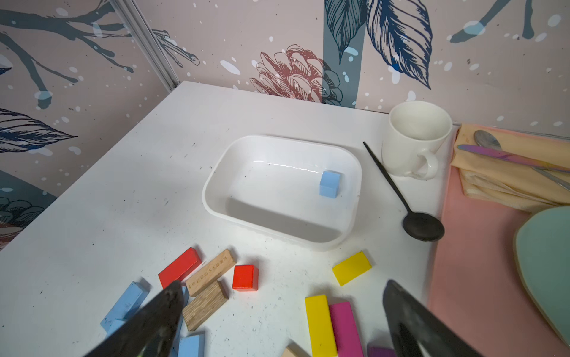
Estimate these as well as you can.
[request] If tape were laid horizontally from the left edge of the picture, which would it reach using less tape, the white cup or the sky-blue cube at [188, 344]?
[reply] The sky-blue cube.
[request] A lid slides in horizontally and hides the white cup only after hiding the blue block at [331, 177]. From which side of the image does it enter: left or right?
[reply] Left.
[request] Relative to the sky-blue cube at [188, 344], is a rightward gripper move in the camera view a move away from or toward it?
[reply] Away from.
